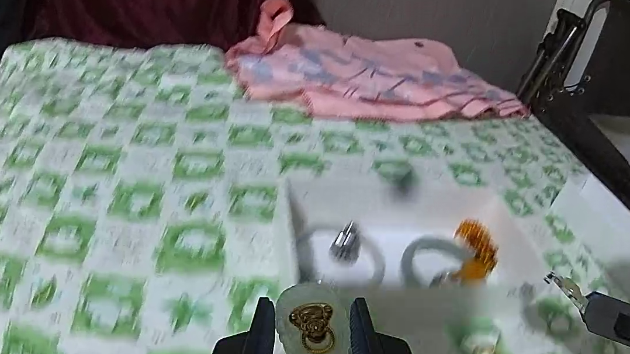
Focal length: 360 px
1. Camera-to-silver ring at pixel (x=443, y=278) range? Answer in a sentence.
The camera depth at the silver ring at pixel (x=443, y=278) is 0.253 m.
